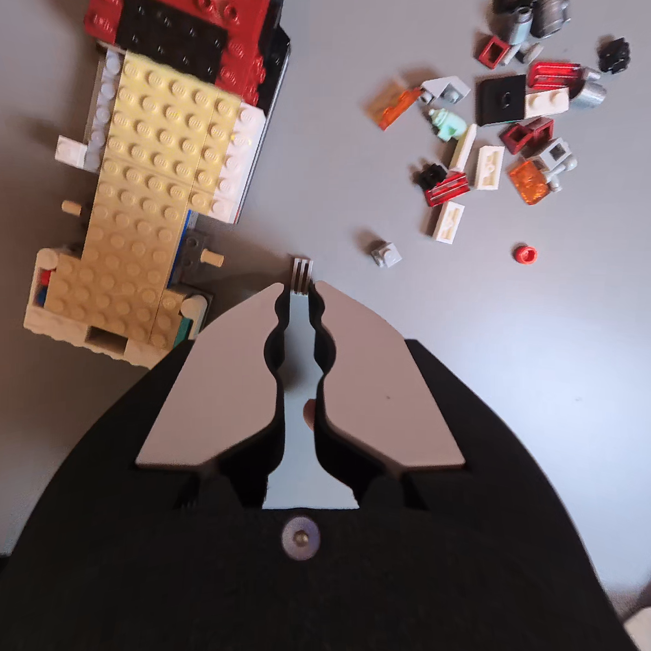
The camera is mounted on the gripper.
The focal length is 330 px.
Along the depth axis, the grey table at (509, 361) lies beyond the partly built brick model at (147, 154) by six centimetres.
The depth of pixel (461, 283) exceeds that of pixel (163, 65) by five centimetres.
From the lens, the small grey grille tile at (301, 274) is about fourteen centimetres away.
In camera coordinates, pixel (52, 42) has a depth of eleven centimetres.
Taking depth into account, the small grey grille tile at (301, 274) and the partly built brick model at (147, 154) are seven centimetres apart.
The distance from the grey table at (509, 361) to pixel (597, 72) is twelve centimetres.
From where the picture was taken, pixel (521, 375) is about seventeen centimetres away.
